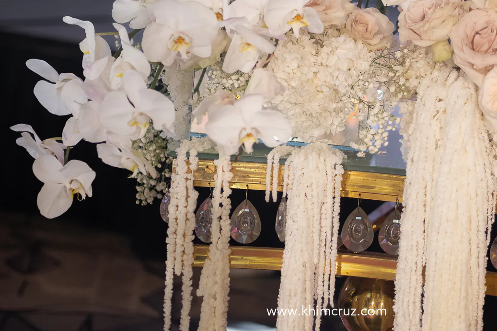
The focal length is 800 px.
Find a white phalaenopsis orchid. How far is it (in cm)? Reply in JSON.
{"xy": [247, 124], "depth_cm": 74.0}
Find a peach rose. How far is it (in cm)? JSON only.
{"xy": [487, 42], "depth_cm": 83.2}
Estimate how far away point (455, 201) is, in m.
0.859
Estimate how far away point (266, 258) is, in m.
1.204
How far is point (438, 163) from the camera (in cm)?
88.1
